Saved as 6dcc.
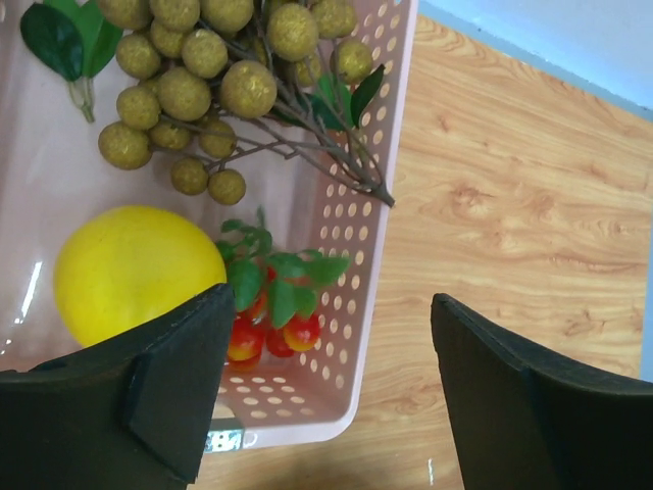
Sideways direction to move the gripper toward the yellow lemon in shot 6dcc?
Left
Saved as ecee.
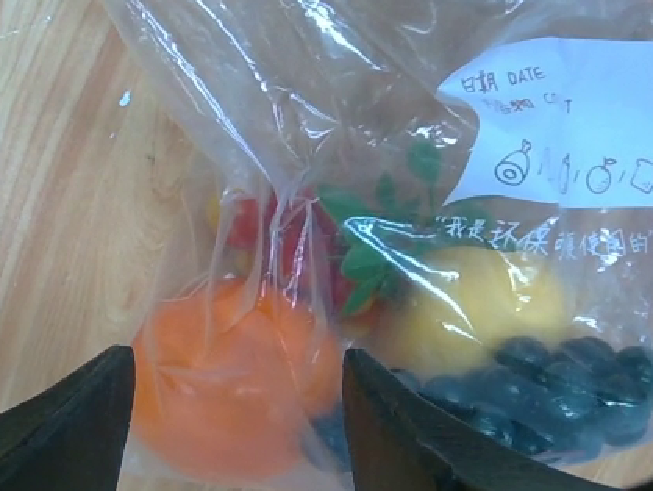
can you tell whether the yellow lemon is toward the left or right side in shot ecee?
Right
